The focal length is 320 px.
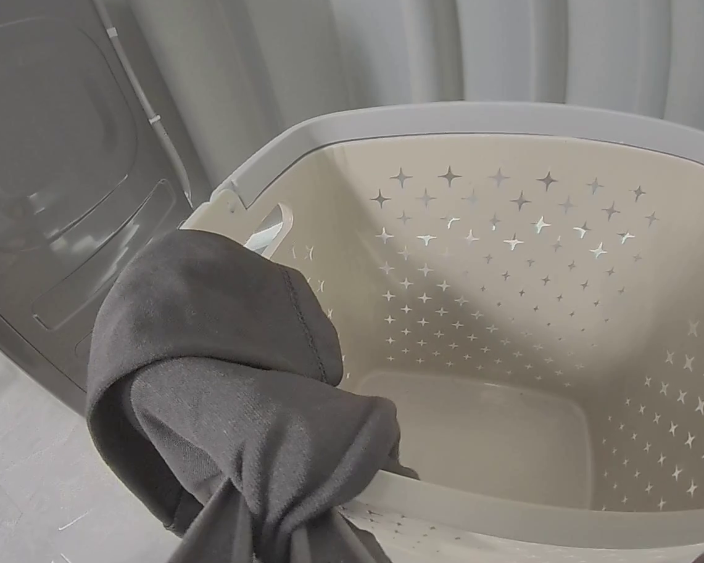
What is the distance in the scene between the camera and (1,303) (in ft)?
0.677

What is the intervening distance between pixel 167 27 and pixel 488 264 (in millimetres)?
657

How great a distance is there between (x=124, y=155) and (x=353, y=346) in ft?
1.361

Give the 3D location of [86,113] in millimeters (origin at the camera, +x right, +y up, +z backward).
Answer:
(-327, 231, -295)

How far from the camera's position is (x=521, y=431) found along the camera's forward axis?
37.9 centimetres

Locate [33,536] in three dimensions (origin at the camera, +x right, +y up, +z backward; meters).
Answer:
(-0.497, -0.435, -0.256)

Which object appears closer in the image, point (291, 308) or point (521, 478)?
point (291, 308)

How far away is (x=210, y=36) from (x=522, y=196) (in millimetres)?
606

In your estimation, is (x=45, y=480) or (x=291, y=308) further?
(x=45, y=480)

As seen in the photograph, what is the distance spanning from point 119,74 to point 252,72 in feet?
0.795

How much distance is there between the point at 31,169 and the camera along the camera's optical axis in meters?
0.233

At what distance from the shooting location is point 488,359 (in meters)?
0.401

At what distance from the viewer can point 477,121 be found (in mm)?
236

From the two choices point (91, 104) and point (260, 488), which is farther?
point (91, 104)

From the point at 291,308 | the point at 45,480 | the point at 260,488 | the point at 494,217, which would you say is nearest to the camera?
the point at 260,488

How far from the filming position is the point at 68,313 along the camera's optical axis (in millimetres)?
290

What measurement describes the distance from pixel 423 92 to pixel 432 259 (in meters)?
0.330

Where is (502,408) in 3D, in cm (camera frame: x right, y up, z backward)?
(20.5, -16.1, -40.4)

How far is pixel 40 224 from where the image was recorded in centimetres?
25.0

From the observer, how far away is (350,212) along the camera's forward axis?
0.998 ft

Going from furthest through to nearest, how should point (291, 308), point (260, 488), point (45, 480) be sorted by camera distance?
point (45, 480), point (291, 308), point (260, 488)

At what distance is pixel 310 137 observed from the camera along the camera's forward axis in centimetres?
25.4

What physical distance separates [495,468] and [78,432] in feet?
2.258
